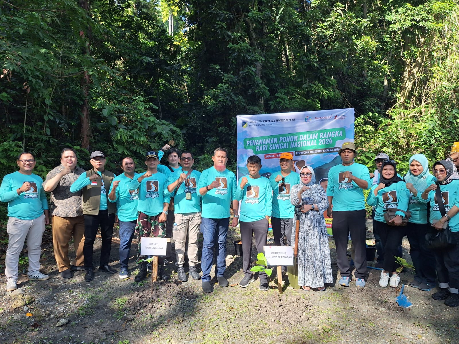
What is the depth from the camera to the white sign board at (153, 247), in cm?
448.4
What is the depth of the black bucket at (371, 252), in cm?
556.2
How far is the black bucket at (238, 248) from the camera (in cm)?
587.5
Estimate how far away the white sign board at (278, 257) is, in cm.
418.4
